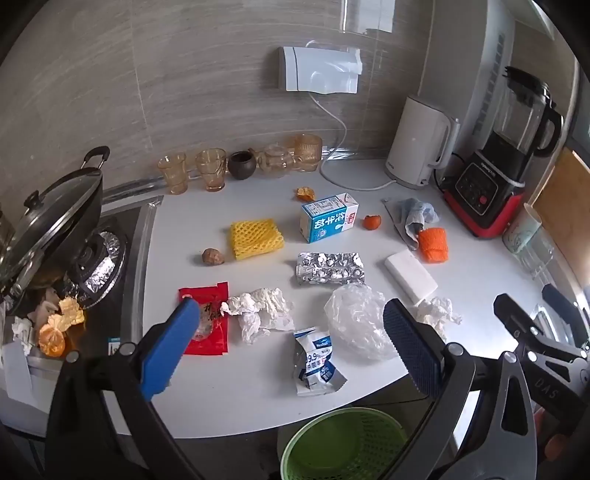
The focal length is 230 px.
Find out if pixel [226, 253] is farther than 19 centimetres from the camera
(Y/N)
Y
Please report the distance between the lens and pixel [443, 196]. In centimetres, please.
57.9 centimetres
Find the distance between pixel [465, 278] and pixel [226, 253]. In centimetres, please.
50.3 centimetres
